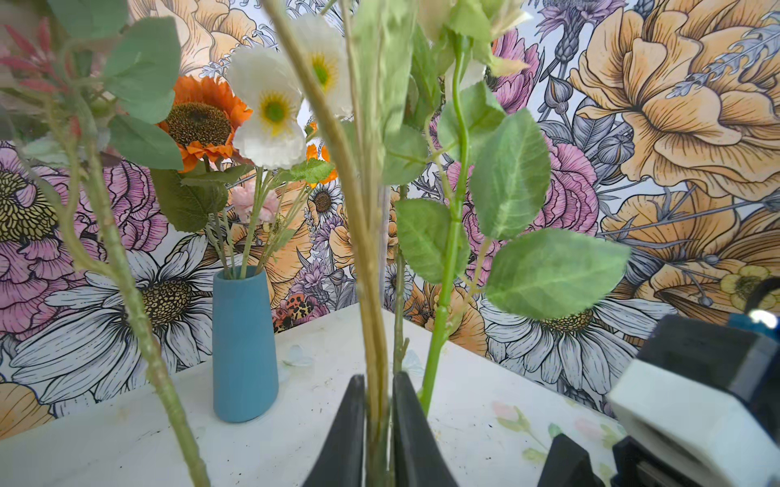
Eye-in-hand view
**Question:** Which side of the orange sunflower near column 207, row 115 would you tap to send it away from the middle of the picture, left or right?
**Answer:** Right.

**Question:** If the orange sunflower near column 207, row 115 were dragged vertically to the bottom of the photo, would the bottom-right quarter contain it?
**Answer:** No.

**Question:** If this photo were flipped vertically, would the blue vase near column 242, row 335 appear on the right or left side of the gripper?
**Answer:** Left.

